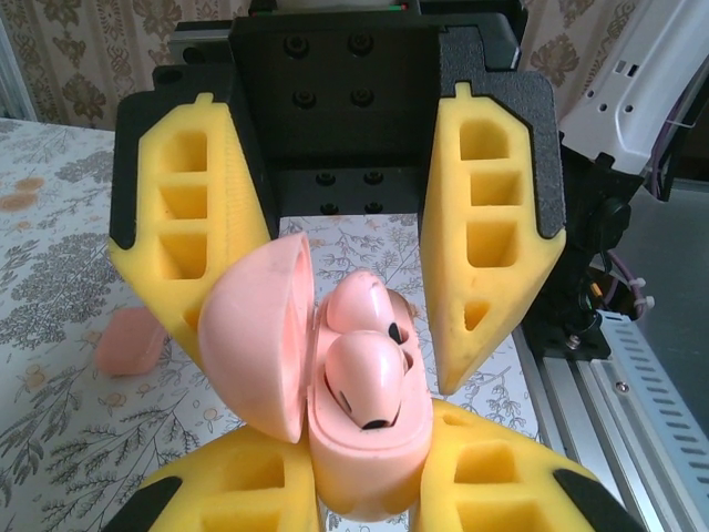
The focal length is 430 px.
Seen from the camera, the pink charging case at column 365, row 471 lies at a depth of 2.5 in.
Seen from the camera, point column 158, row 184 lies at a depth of 3.7 in.
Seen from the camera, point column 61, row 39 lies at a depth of 24.8 in.
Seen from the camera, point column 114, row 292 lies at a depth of 15.1 in.
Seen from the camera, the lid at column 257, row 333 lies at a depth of 2.4 in.
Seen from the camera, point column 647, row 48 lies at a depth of 12.0 in.
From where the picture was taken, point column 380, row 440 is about 2.4 in away.
